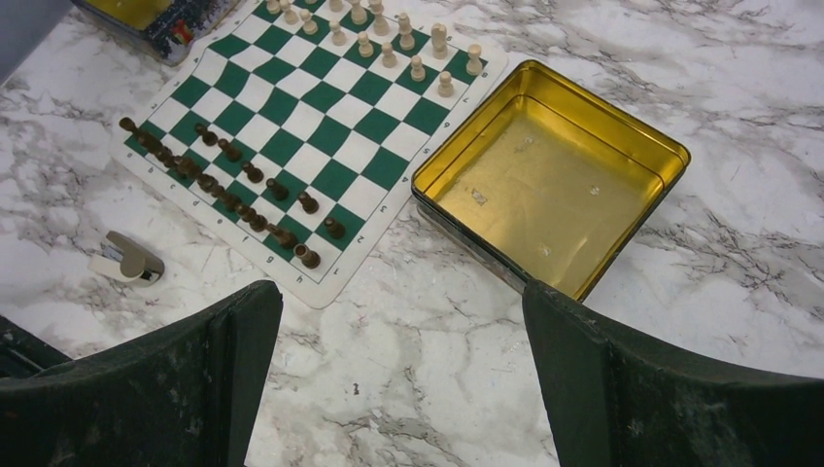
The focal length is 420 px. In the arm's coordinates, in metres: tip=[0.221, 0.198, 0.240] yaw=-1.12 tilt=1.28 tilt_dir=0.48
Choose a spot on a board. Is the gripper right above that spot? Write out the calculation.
Board: at (335, 124)
Spot straight below the gripper: (439, 363)
Gap right in the picture ≈ -0.102 m
Gap up in the picture ≈ 0.245 m
Picture right, in the arm's axes = (cos(yaw), sin(yaw)) = (cos(-1.12), sin(-1.12)) = (0.436, -0.900)
Picture up, in the arm's axes = (-sin(yaw), cos(yaw)) = (0.900, 0.436)
Move = gap right × picture right + gap up × picture up = -0.102 × (0.436, -0.900) + 0.245 × (0.900, 0.436) = (0.176, 0.199) m
New position = tip + move = (0.221, 0.198) + (0.176, 0.199) = (0.397, 0.397) m
Length of the move = √(0.176² + 0.199²) = 0.266 m
Lined up (within 0.02 m)? 0.266 ≥ 0.02, so no
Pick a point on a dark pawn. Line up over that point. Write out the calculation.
Dark pawn: at (279, 190)
Spot straight below the gripper: (439, 363)
Gap right in the picture ≈ -0.153 m
Gap up in the picture ≈ 0.166 m
Picture right, in the arm's axes = (cos(yaw), sin(yaw)) = (cos(-1.12), sin(-1.12)) = (0.436, -0.900)
Picture up, in the arm's axes = (-sin(yaw), cos(yaw)) = (0.900, 0.436)
Move = gap right × picture right + gap up × picture up = -0.153 × (0.436, -0.900) + 0.166 × (0.900, 0.436) = (0.083, 0.210) m
New position = tip + move = (0.221, 0.198) + (0.083, 0.210) = (0.304, 0.408) m
Length of the move = √(0.083² + 0.210²) = 0.226 m
Lined up before the move (within 0.02 m)? 0.226 ≥ 0.02, so no
